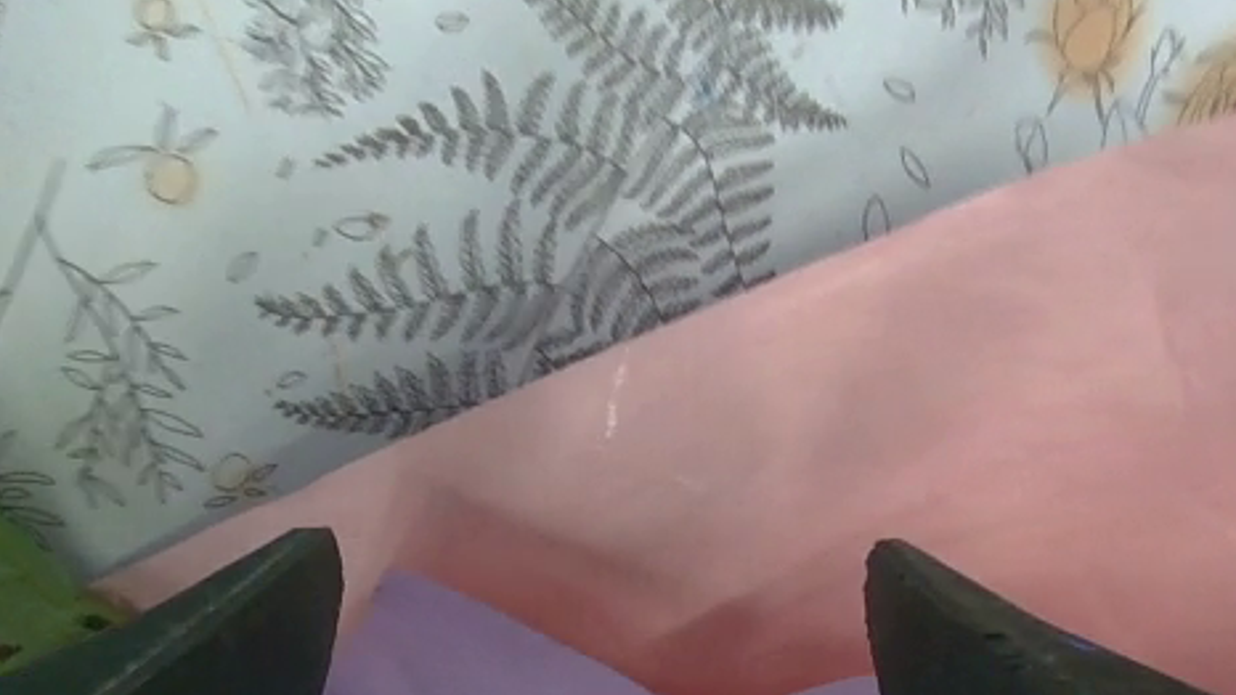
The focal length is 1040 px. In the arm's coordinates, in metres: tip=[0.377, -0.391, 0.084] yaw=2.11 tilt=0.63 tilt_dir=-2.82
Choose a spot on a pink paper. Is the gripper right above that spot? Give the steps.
Pink paper: at (1155, 383)
Going straight down, the gripper lands at: (566, 471)
Gap right in the picture ≈ 0.100 m
Gap up in the picture ≈ 0.018 m
Picture right, in the arm's axes = (cos(yaw), sin(yaw)) = (cos(2.11), sin(2.11)) = (-0.513, 0.858)
Picture up, in the arm's axes = (-sin(yaw), cos(yaw)) = (-0.858, -0.513)
Move = gap right * picture right + gap up * picture up = 0.100 * (-0.513, 0.858) + 0.018 * (-0.858, -0.513) = (-0.067, 0.077) m
Target = tip + move = (0.377, -0.391) + (-0.067, 0.077) = (0.310, -0.314) m
Length of the move = sqrt((-0.067)^2 + 0.077^2) = 0.102 m
Lined up (within 0.02 m)? 0.102 >= 0.02, so no
